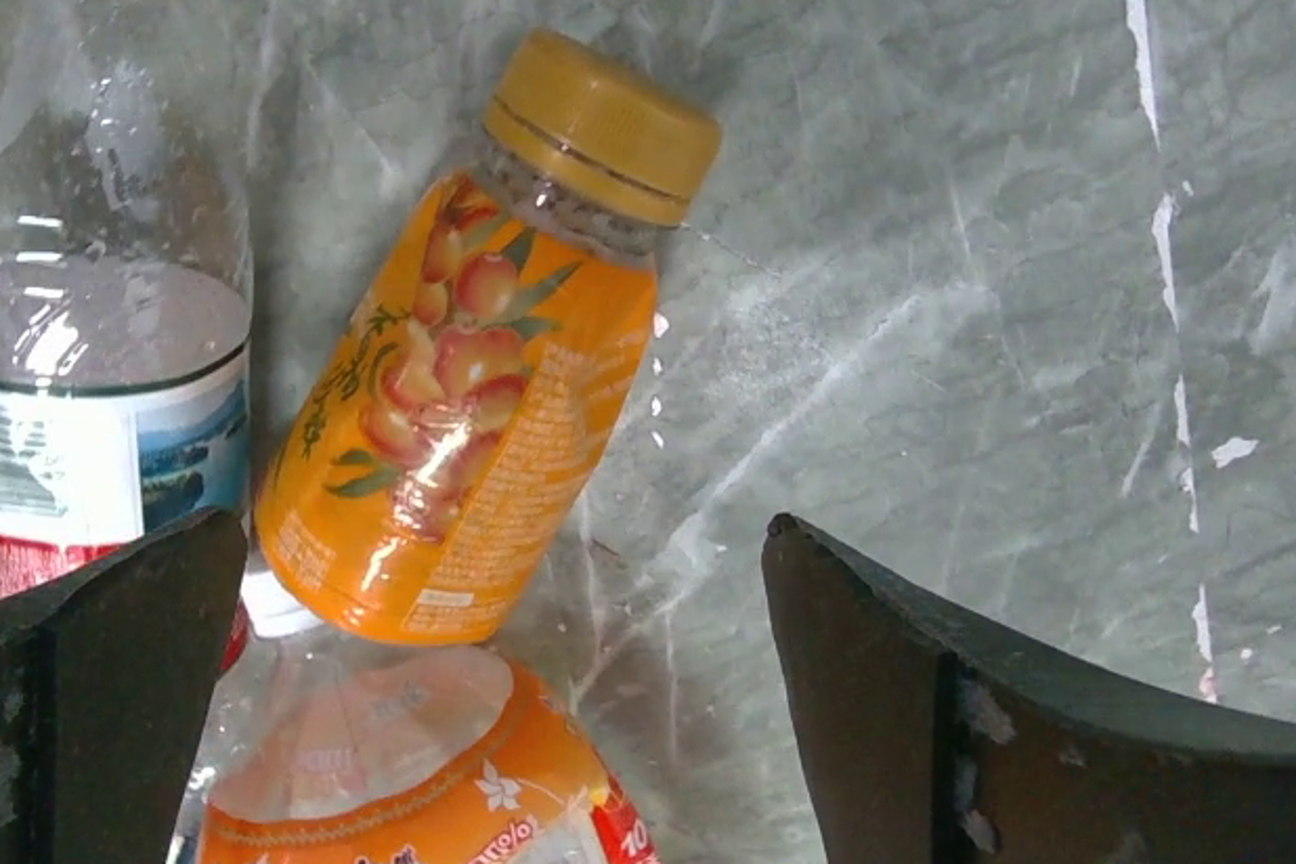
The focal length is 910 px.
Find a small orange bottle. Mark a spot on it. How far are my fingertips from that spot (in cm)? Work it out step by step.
Where the fingertips would meet: pixel (499, 529), depth: about 14.9 cm
Small orange bottle: pixel (430, 468), depth: about 15.8 cm
Ahead = object depth - fingertip depth = 15.8 - 14.9 = 0.9 cm
Right of the fingertips: about -1.2 cm
Down from the fingertips: about -1.0 cm
Distance = sqrt(ahead^2 + right^2 + down^2) = sqrt(0.9^2 + (-1.2)^2 + (-1.0)^2) = 1.8 cm
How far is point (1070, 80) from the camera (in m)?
0.167
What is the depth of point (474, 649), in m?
0.236
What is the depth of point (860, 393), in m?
0.204
